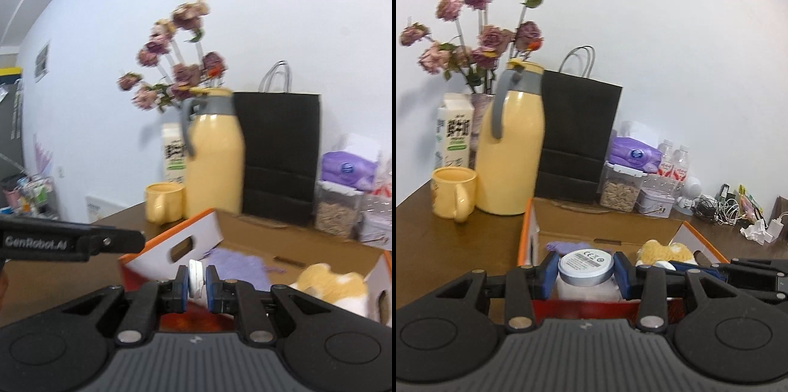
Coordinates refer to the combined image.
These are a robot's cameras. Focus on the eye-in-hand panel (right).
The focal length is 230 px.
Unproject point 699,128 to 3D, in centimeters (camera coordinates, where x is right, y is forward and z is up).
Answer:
(39.0, 72.3, 24.2)

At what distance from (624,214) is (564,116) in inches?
11.37

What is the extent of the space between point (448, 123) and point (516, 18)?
390 mm

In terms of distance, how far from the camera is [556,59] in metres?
0.566

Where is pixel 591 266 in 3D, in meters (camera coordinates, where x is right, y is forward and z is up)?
(0.000, 0.125, -0.040)

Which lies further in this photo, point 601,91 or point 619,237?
point 601,91

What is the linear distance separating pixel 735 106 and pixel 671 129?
1.084ft

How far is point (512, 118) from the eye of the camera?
1.236 feet

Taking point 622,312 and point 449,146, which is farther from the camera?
point 449,146

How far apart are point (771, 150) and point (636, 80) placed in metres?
0.769

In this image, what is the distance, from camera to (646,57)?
0.604 meters

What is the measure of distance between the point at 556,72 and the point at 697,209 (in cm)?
66.9

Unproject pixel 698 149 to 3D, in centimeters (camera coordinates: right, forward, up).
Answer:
(39.0, 75.1, 17.1)

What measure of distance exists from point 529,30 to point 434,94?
39.0 cm

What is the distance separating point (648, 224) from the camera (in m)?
0.449

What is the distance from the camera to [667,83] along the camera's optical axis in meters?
0.646

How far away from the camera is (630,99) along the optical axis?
64.7cm

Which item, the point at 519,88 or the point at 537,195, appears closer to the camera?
the point at 519,88

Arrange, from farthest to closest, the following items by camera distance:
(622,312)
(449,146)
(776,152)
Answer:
(776,152) → (449,146) → (622,312)

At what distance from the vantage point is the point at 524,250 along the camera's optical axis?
0.236m

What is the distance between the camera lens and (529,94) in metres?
0.392

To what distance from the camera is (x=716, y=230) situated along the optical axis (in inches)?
26.67

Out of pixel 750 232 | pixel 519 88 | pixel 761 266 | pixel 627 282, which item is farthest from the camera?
pixel 750 232
